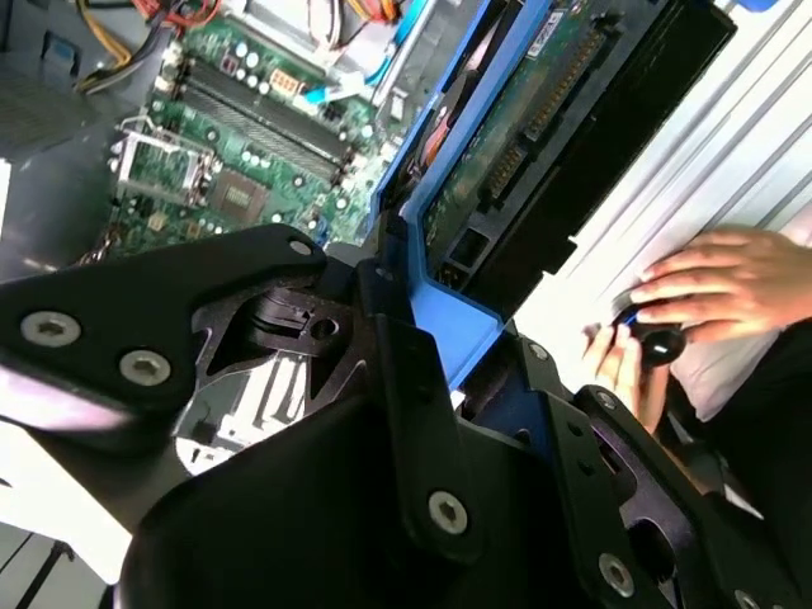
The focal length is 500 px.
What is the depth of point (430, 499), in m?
0.066
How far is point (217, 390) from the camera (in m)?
0.405
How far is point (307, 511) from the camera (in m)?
0.064
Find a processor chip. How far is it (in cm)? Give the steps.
Pixel: (237, 197)
Edges: (216, 187), (262, 210)
Apparent size = √((262 − 216)² + (210 − 187)²) = 51 px
Real size ≈ 4.1 cm
Distance from the camera = focal length × real size ÷ apparent size = 500 × 4.1 ÷ 51 = 40.2 cm
